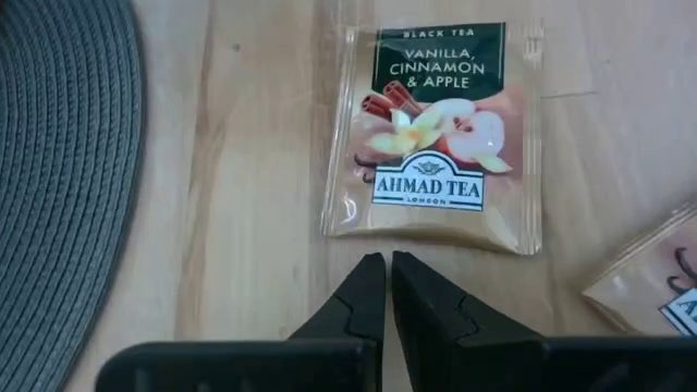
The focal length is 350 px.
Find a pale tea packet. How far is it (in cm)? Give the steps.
Position in the image: (433, 164)
Endpoints: (334, 136), (539, 138)
Size in the image = sqrt((539 - 334)^2 + (138 - 136)^2) = 205 px
Actual size ≈ 6.5 cm
Distance from the camera = focal length * actual size / size in the image = 350 * 6.5 / 205 = 11.1 cm
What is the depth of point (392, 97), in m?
0.119
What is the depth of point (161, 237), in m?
0.126
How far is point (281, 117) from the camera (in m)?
0.128
